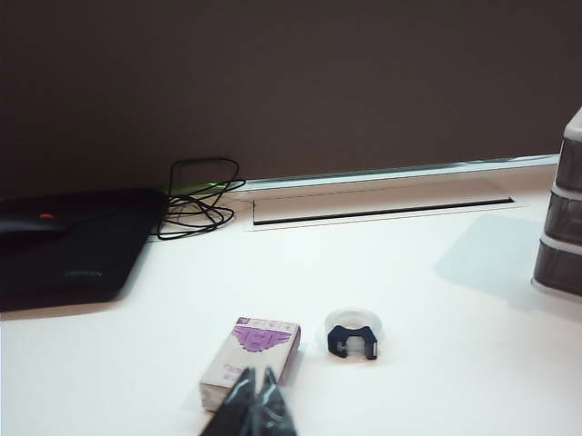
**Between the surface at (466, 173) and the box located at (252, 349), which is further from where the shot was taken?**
the surface at (466, 173)

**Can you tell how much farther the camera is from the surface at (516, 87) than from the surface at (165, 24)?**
around 8.7 centimeters

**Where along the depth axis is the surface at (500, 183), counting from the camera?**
around 65.5 centimeters

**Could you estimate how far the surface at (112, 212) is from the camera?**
around 57.0 centimeters

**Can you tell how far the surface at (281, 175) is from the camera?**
around 67.3 centimeters

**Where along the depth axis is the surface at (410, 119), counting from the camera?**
around 64.8 centimeters

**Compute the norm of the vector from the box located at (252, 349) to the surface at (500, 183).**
around 51.8 centimeters

